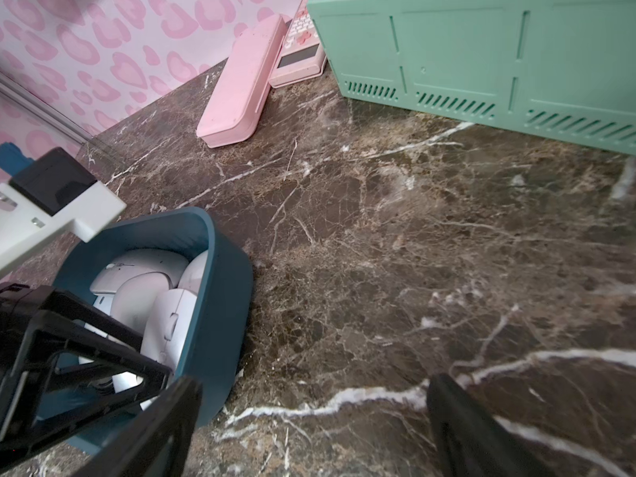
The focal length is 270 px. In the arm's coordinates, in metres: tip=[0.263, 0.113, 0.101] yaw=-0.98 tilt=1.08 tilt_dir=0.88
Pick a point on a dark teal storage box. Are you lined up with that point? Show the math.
Dark teal storage box: at (180, 231)
Where the gripper would land if it went straight down: (378, 401)
Gap right in the picture ~ -0.166 m
Gap up in the picture ~ 0.135 m
Picture right, in the arm's axes = (cos(yaw), sin(yaw)) = (cos(-0.98), sin(-0.98)) = (0.557, -0.830)
Picture up, in the arm's axes = (-sin(yaw), cos(yaw)) = (0.830, 0.557)
Move = gap right * picture right + gap up * picture up = -0.166 * (0.557, -0.830) + 0.135 * (0.830, 0.557) = (0.020, 0.213) m
Target = tip + move = (0.263, 0.113) + (0.020, 0.213) = (0.283, 0.326) m
Distance to move = sqrt(0.020**2 + 0.213**2) = 0.214 m
Lined up (within 0.02 m)? 0.214 >= 0.02, so no
